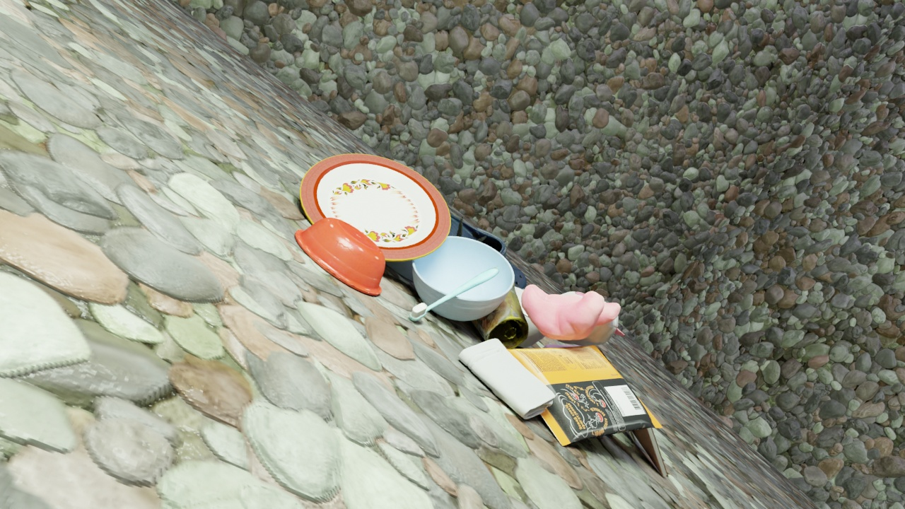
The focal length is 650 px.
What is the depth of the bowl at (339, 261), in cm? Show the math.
Edges: (296, 231), (381, 290)
Physical size ≈ 13.0 cm
Apparent size = √((381 − 296)² + (290 − 231)²) = 103 px
Distance from the camera = focal length × physical size / apparent size = 650 × 13.0 / 103 = 82.0 cm
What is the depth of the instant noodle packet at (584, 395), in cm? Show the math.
Edges: (510, 350), (660, 426)
Physical size ≈ 23.6 cm
Apparent size = √((660 − 510)² + (426 − 350)²) = 168 px
Distance from the camera = focal length × physical size / apparent size = 650 × 23.6 / 168 = 91.3 cm
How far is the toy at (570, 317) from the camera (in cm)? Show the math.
Edges: (521, 301), (620, 312)
Physical size ≈ 15.6 cm
Apparent size = √((620 − 521)² + (312 − 301)²) = 100 px
Distance from the camera = focal length × physical size / apparent size = 650 × 15.6 / 100 = 101.4 cm
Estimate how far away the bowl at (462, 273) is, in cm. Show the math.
Edges: (412, 278), (515, 278)
Physical size ≈ 15.1 cm
Apparent size = 515 − 412 = 103 px
Distance from the camera = focal length × physical size / apparent size = 650 × 15.1 / 103 = 95.3 cm
